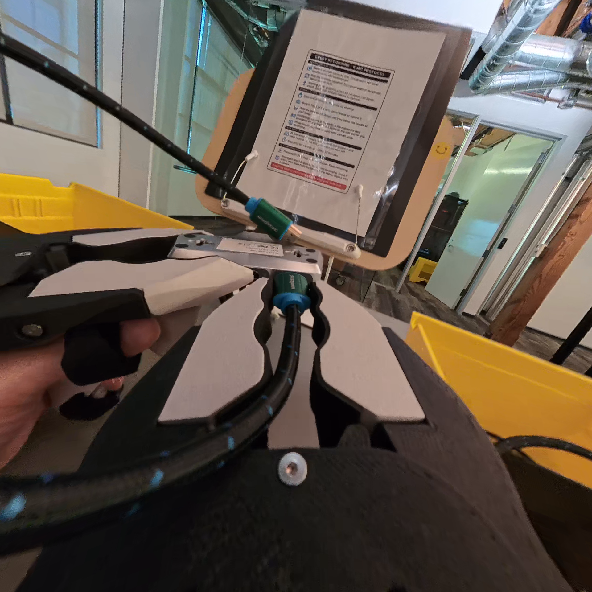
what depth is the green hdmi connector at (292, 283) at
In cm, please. The green hdmi connector at (292, 283) sits about 13.1 cm away.
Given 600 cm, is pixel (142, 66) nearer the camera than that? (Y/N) Y
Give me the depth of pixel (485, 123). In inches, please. Pixel (485, 123) sits about 121.3 in away.
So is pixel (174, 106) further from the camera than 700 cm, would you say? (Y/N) N
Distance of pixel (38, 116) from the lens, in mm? Roughly 2171 mm from the viewpoint.
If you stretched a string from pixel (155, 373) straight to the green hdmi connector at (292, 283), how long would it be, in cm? About 7.5 cm.
